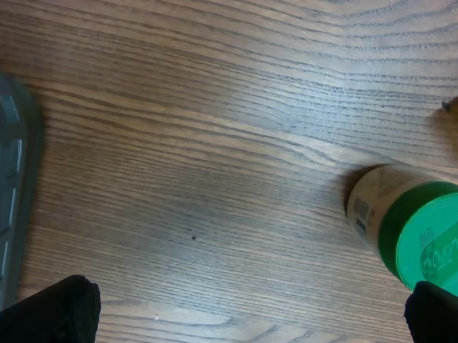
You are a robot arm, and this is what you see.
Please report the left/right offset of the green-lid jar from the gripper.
Right by 0.101 meters.
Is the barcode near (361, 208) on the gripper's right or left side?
Right.
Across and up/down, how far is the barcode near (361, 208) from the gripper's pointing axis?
Right by 0.078 meters; down by 0.045 meters.
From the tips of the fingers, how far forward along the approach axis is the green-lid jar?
0.077 meters.
